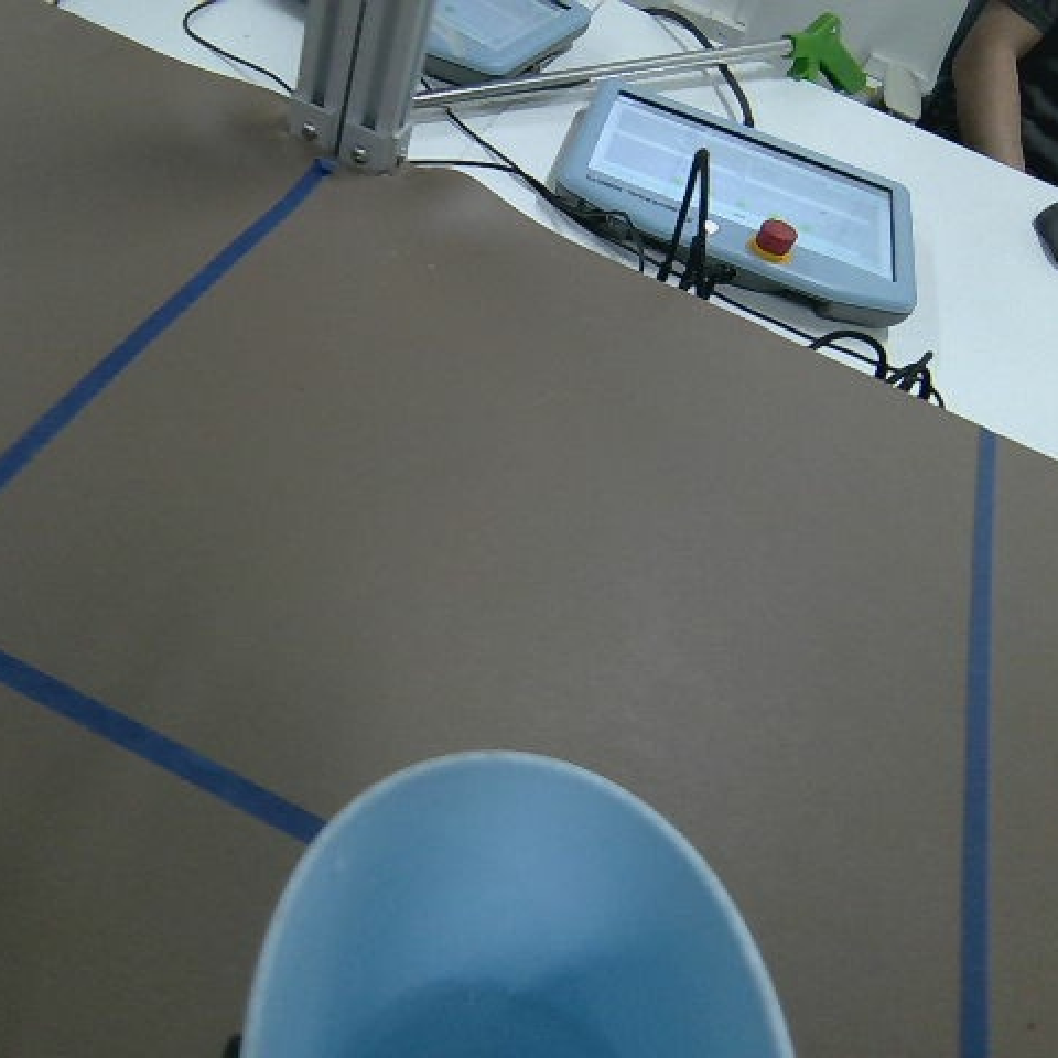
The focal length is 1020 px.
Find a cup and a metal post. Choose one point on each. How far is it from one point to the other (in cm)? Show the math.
Cup: pixel (521, 907), depth ≈ 18.0 cm
Metal post: pixel (362, 89), depth ≈ 55.8 cm
Difference in the image plane ≈ 31.0 cm
Depth difference = 55.8 - 18.0 = 37.8 cm
Distance = sqrt(difference in the image plane^2 + depth difference^2) = sqrt(31.0^2 + 37.8^2) = 48.9 cm
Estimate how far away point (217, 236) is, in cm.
51.8
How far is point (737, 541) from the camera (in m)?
0.462
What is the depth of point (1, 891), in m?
0.295
